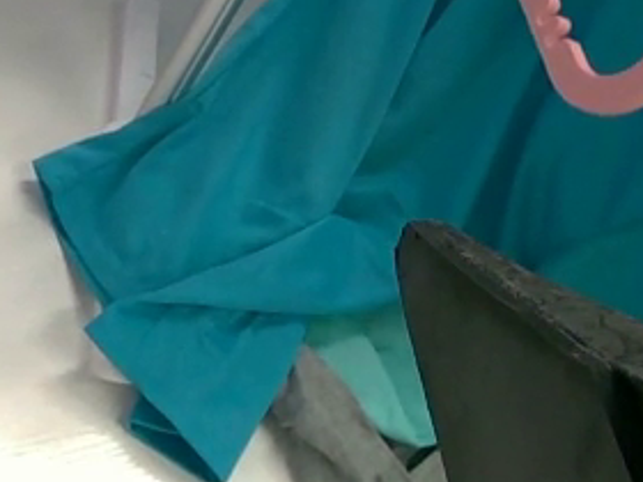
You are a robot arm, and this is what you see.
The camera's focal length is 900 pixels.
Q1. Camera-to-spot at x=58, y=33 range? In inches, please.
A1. 27.7 inches

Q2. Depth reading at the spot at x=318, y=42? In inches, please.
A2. 23.7 inches

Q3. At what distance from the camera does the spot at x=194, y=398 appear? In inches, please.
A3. 20.9 inches

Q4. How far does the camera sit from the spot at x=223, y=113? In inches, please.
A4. 23.7 inches

